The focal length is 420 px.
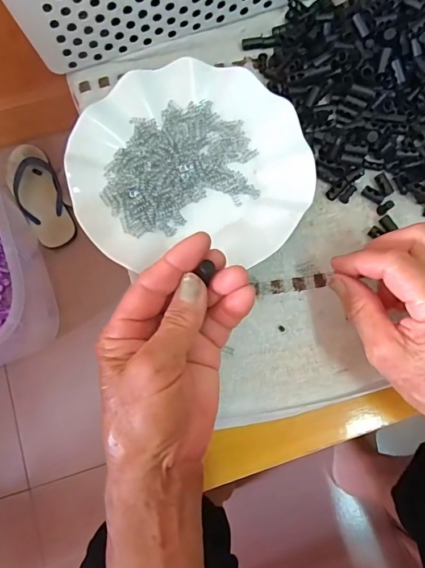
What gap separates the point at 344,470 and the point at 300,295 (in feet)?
1.754

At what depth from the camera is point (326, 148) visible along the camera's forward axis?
34.2 centimetres

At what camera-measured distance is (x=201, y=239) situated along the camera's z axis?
0.245 meters

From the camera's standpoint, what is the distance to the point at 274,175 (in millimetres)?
336

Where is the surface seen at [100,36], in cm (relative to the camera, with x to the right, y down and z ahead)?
(-9.1, -20.0, 33.9)

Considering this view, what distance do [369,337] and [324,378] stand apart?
0.192 ft

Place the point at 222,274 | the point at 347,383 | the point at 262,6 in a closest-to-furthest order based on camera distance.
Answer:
the point at 222,274, the point at 347,383, the point at 262,6

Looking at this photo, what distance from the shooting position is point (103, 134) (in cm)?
33.8

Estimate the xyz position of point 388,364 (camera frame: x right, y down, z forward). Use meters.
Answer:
(0.107, 0.049, 0.255)

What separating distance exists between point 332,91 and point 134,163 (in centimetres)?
17.8

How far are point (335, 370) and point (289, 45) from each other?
0.270 m

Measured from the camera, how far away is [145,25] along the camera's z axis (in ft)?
1.136

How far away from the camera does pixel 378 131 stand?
1.083 feet

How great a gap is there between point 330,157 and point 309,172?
0.031 metres

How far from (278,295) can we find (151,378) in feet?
0.462

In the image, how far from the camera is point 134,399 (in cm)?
22.1

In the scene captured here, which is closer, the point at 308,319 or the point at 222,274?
the point at 222,274

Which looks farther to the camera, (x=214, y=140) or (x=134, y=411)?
(x=214, y=140)

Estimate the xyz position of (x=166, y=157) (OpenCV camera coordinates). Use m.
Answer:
(-0.037, -0.103, 0.339)

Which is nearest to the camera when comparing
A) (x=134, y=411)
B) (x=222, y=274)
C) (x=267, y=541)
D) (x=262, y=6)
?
(x=134, y=411)

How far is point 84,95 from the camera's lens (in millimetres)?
364

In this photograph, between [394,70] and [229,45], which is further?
[229,45]

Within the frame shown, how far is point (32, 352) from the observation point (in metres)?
0.795
